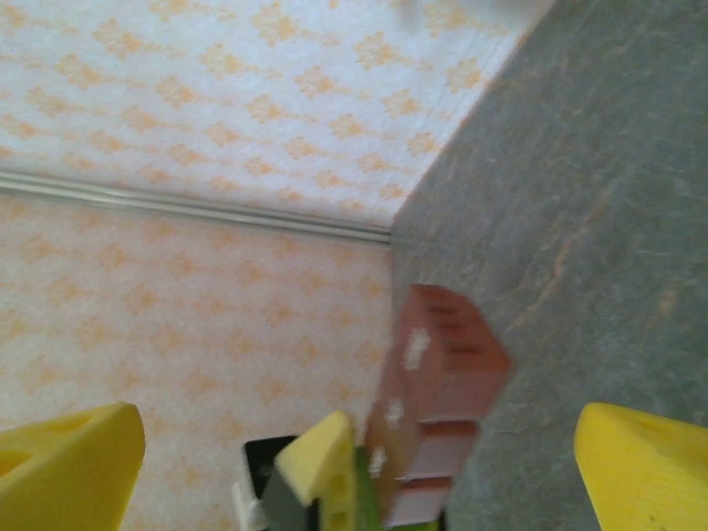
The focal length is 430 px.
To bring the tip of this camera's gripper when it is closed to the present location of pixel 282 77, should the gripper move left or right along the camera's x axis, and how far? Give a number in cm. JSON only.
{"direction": "left", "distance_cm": 10.3}

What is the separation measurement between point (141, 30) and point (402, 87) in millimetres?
333

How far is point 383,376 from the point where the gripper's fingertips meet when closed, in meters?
0.073

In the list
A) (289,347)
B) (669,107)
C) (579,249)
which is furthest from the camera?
(289,347)

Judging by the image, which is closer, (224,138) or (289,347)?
(224,138)

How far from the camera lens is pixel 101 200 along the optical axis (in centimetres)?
80.4

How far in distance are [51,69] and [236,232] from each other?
1.300ft

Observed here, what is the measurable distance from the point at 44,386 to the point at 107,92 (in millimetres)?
469

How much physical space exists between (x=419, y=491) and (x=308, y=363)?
2.228 feet

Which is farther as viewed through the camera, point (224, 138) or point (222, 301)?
point (222, 301)

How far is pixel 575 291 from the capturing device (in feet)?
1.228

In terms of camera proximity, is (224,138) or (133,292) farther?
(133,292)

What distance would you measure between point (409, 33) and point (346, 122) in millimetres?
172

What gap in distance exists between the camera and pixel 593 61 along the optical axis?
387mm

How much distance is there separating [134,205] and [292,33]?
486 mm

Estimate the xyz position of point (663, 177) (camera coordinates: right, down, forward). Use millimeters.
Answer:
(217, -60, 305)

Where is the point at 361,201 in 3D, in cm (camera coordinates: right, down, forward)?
(0.5, -11.8, 85.4)

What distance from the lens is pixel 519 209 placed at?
0.472 meters

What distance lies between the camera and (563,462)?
363 millimetres

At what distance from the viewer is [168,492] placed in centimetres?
67.0

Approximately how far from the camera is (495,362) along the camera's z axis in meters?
0.122

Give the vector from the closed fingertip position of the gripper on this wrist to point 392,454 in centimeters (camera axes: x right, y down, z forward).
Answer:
(1.2, 3.3, 6.0)

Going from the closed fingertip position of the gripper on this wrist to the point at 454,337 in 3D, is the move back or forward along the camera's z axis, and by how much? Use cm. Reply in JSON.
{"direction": "forward", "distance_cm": 3.4}

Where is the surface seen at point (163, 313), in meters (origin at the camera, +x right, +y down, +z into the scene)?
(-0.352, 0.093, 0.775)

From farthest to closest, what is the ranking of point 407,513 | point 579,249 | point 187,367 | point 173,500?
point 187,367 → point 173,500 → point 579,249 → point 407,513

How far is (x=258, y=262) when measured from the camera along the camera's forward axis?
86.1cm

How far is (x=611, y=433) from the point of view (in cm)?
8.2
